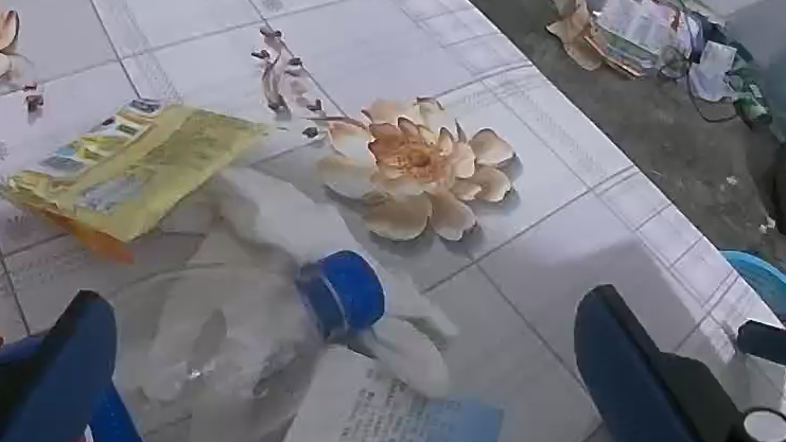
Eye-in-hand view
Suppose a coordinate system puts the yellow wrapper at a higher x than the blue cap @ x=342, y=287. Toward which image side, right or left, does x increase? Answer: Left.
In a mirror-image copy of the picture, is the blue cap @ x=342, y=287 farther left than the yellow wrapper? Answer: Yes.
